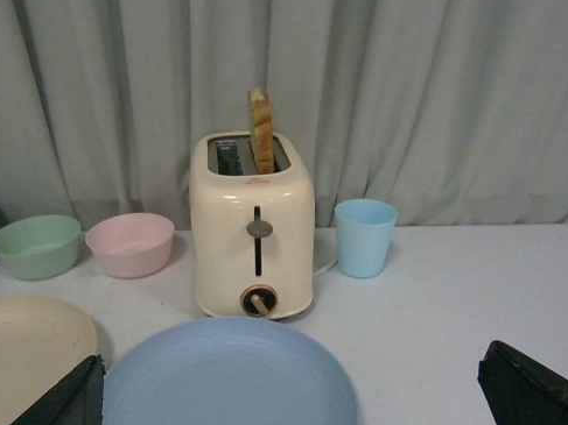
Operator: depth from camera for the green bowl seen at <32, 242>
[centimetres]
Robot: 67.9 cm
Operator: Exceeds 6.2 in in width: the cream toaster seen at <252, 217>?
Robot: No
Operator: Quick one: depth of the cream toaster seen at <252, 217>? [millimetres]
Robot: 450 mm
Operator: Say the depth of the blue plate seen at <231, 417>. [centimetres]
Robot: 40.8 cm
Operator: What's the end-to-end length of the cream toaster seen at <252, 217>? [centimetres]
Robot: 18.6 cm
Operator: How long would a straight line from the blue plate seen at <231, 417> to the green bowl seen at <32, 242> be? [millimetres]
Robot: 432 mm
